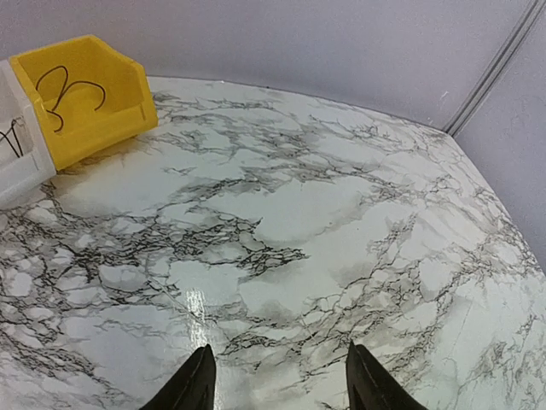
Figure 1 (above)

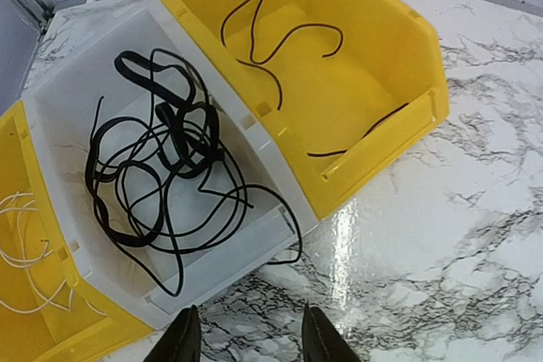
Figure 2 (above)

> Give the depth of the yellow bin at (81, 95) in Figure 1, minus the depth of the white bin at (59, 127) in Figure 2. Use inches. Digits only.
4.0
